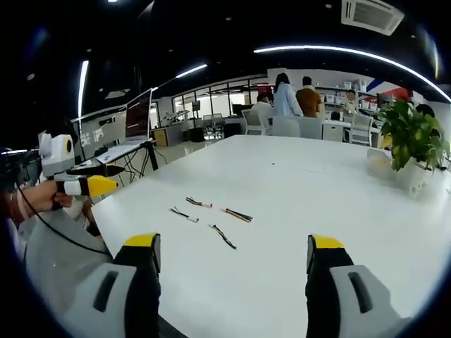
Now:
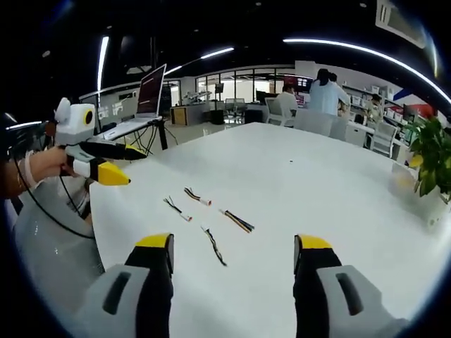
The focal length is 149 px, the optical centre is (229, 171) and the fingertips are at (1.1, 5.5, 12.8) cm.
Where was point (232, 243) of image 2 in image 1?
[237, 231]
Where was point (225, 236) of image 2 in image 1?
[230, 227]
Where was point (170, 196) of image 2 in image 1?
[175, 205]
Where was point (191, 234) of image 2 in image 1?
[201, 231]
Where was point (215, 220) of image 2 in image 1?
[219, 217]
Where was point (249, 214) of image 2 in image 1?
[245, 209]
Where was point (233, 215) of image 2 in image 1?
[233, 211]
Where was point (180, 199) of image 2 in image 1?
[184, 207]
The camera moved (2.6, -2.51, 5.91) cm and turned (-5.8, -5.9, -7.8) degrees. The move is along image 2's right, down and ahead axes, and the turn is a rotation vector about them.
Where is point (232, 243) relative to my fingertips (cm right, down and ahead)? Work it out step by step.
Match in image 1: (237, 231)
Lens distortion: too large to triangulate
Estimated depth ≈ 22.8 cm
Right of the camera ≈ 0.4 cm
Down from the camera ≈ 11.9 cm
From the fingertips = (right, down, depth) - fingertips = (0.4, 11.9, 22.8) - (1.1, 5.5, 12.8) = (-0.7, 6.4, 10.0) cm
Is that point where the fingertips would close? no
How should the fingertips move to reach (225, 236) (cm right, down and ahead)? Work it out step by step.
Match in image 1: (230, 227)
Lens distortion: small
Without the rotation = (230, 227) rotated by (5.8, 5.9, 7.8) degrees = (239, 211)
Shift in y = 211 - 236 = -25 px
Pixels from centre = 211 - 171 = 40 px
Depth = (focal length * move down - pixels from centre * move ahead) / shift = (149 * (-2.51) - 40 * 5.91) / (-25) = (-373.99 - 236.4) / (-25) = -610.39 / (-25) = 24.4 cm
Right of the camera ≈ -0.7 cm
Down from the camera ≈ 11.3 cm
From the fingertips = (right, down, depth) - fingertips = (-0.7, 11.3, 24.4) - (1.1, 5.5, 12.8) = (-1.8, 5.8, 11.6) cm
Is that point where the fingertips would close? no
